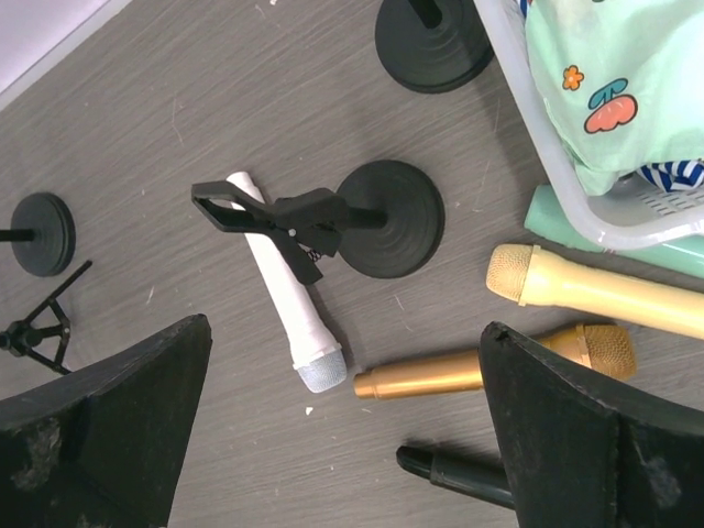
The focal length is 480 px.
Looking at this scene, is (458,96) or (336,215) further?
(458,96)

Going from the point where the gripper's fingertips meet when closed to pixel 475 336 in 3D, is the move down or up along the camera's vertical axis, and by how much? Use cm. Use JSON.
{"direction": "down", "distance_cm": 4.4}

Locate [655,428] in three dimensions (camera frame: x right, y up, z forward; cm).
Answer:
(4.1, -2.2, 6.3)

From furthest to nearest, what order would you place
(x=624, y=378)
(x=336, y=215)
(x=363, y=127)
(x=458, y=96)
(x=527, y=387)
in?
(x=363, y=127) → (x=458, y=96) → (x=624, y=378) → (x=336, y=215) → (x=527, y=387)

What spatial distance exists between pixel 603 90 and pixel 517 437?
0.281 m

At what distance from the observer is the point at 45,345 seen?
0.652 metres

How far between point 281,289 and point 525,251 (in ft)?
0.745

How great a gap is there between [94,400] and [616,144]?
1.043ft

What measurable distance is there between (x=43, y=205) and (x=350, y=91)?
438 millimetres

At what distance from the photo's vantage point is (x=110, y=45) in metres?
0.572

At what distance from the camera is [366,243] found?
0.441 meters

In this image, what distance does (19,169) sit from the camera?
65.2 cm

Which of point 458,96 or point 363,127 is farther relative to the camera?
point 363,127

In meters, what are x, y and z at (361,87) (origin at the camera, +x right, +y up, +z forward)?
(0.009, 0.167, 0.451)

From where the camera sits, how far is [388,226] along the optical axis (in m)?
0.430

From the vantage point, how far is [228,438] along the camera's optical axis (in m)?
0.538

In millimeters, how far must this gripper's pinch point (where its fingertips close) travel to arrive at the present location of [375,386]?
301

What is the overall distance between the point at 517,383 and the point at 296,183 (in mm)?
399

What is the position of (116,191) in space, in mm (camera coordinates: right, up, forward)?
(-290, 89, 583)

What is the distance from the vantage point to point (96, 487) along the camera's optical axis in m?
0.083

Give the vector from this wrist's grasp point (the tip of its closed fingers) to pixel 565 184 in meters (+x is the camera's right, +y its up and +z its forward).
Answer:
(0.135, 0.069, 0.145)

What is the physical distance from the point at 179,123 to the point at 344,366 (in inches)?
12.97

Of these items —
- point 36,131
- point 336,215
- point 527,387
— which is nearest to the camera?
point 527,387

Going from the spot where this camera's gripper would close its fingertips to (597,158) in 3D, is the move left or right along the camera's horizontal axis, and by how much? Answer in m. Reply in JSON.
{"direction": "right", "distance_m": 0.158}

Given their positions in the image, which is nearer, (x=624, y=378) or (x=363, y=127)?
(x=624, y=378)

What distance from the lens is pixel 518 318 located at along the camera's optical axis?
0.408 metres

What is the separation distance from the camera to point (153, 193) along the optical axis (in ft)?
1.835
